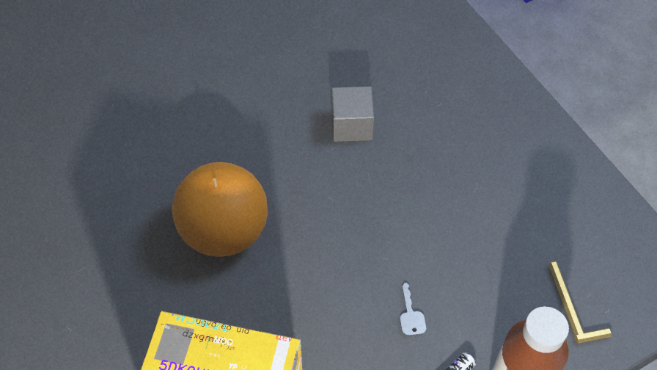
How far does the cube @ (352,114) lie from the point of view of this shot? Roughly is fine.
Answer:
87 cm
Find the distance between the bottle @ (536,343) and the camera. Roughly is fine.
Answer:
65 cm
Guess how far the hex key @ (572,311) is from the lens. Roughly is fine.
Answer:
80 cm
